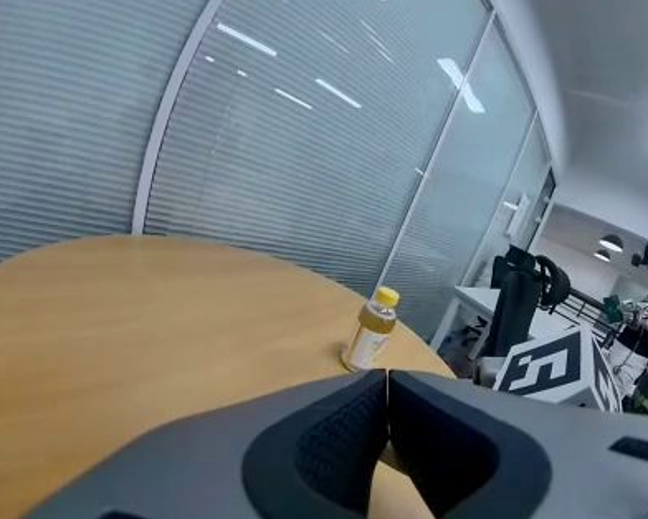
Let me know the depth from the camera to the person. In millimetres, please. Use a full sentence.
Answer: I don't see a person.
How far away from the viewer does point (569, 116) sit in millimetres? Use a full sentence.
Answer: The depth at point (569, 116) is 1806 mm.
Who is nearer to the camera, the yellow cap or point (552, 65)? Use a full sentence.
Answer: Between point (552, 65) and the yellow cap, the nearer to the camera turns out to be the yellow cap.
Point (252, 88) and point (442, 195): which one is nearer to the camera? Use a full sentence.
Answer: Measured from the camera, the closer of point (252, 88) and point (442, 195) is point (252, 88).
